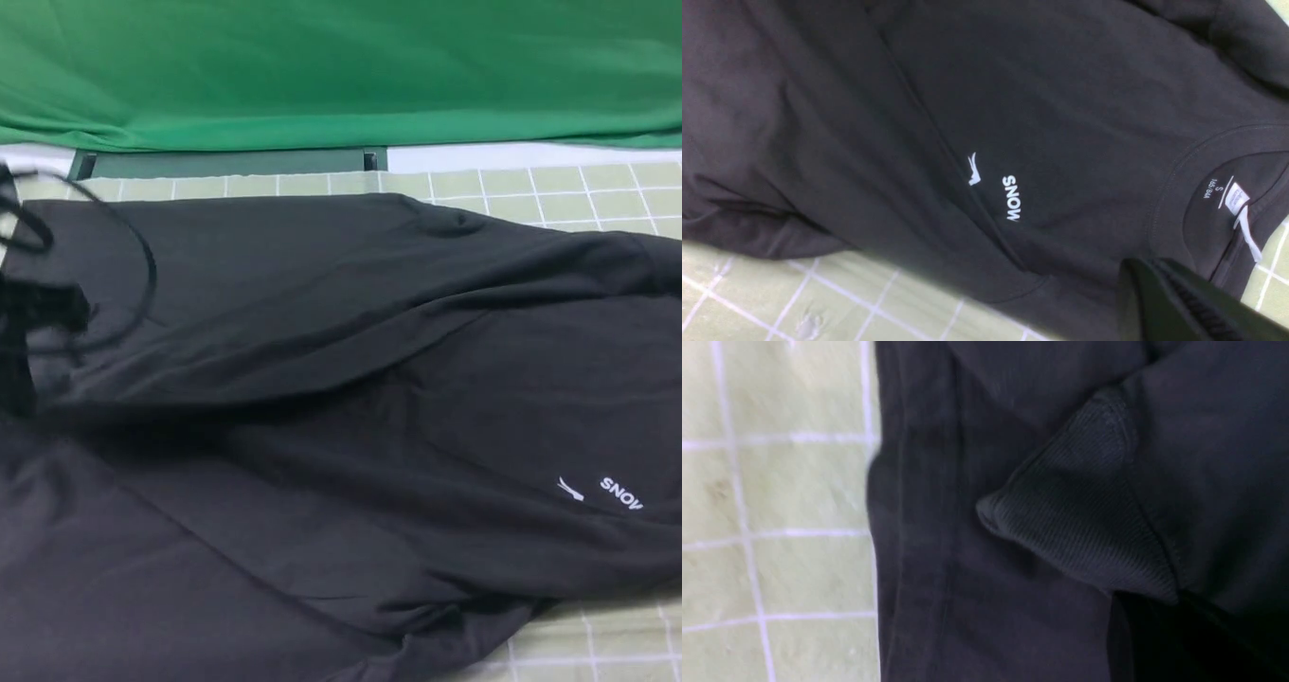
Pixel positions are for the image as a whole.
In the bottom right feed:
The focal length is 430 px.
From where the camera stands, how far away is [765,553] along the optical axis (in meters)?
0.167

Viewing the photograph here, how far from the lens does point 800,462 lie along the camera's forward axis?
0.519ft

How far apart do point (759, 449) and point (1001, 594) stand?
0.347ft

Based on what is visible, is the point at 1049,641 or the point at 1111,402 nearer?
the point at 1111,402

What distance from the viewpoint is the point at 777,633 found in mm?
180

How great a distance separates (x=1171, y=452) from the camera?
0.504 feet

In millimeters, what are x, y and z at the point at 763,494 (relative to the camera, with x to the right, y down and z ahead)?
(-82, -8, 159)

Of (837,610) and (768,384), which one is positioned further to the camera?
(837,610)

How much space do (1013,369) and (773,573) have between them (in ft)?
0.398

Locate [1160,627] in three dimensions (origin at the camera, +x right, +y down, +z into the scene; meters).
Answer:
(0.039, 0.025, 0.097)

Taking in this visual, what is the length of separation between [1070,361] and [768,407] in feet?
0.348

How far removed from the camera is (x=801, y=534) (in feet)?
0.549

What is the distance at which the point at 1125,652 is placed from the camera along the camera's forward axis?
0.332 ft

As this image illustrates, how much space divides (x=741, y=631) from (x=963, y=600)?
0.093 metres

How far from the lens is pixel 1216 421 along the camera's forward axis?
15.4cm

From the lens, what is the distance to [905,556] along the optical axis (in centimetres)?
16.8

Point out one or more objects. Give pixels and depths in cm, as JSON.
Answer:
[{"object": "ribbed cuff", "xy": [1085, 531], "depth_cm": 12.2}]

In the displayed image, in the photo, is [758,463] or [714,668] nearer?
[758,463]
